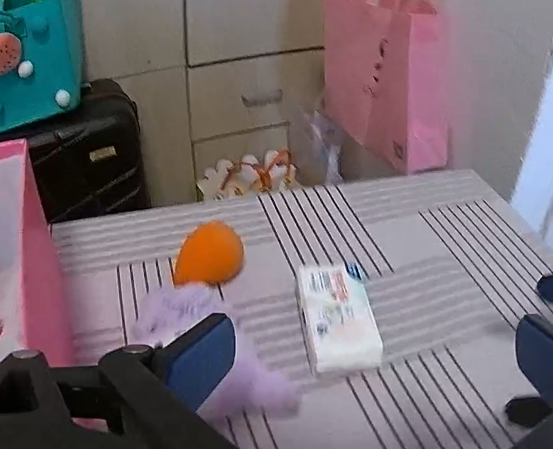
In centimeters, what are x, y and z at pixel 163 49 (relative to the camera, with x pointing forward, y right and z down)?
(99.9, -24.7, -36.0)

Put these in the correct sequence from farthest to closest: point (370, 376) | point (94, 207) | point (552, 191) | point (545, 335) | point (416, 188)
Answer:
point (94, 207) > point (552, 191) > point (416, 188) > point (370, 376) > point (545, 335)

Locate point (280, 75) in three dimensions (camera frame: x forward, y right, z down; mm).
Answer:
(1148, 4, -347)

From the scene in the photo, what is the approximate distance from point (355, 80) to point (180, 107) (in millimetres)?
418

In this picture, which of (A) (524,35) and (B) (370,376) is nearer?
(B) (370,376)

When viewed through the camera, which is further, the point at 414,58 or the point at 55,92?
the point at 55,92

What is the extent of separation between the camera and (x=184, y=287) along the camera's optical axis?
316mm

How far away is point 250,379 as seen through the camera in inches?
10.19

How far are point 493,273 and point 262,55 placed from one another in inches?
34.14

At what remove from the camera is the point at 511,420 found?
261 millimetres

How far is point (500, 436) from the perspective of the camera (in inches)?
10.03

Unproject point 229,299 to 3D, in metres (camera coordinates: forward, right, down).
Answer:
(0.345, -0.033, 0.051)

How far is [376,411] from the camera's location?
0.274 meters

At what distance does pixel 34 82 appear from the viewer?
750 millimetres

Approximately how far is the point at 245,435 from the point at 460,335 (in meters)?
0.158

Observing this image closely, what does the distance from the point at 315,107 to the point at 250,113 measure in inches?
6.10

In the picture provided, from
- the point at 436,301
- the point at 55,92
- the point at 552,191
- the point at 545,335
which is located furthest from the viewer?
the point at 55,92

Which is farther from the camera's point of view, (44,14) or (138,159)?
(138,159)

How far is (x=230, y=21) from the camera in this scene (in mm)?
1017

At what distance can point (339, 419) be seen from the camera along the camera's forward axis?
10.65 inches

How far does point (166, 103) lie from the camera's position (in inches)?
42.39

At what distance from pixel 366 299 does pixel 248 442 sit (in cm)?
11.8

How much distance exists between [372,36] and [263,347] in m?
0.652
